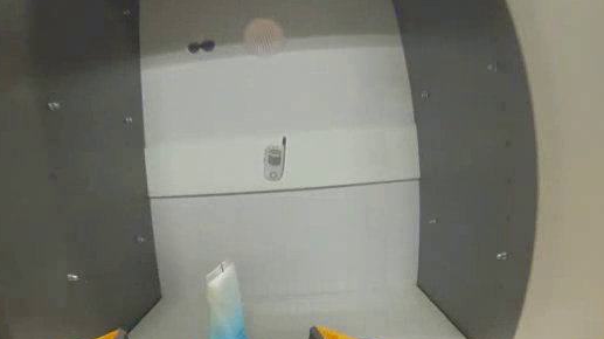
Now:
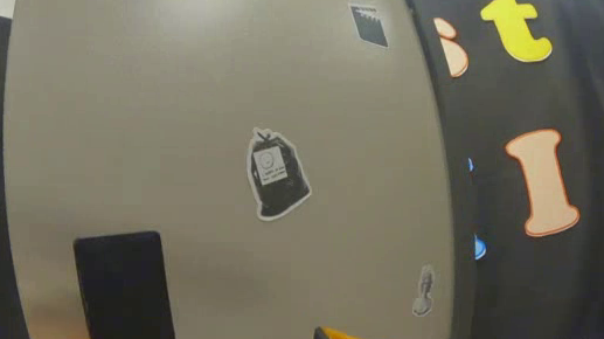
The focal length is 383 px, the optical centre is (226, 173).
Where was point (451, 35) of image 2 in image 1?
out of view
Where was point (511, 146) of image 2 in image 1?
hidden
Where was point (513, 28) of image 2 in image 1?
out of view
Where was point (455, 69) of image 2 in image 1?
hidden
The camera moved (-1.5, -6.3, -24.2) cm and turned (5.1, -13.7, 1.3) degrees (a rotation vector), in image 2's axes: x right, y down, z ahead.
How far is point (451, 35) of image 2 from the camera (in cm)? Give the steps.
Match in image 1: out of view, so can't triangulate
Depth by eye ≈ 85.4 cm
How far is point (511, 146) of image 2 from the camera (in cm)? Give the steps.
Match in image 1: hidden, so can't triangulate
Depth by eye ≈ 72.3 cm
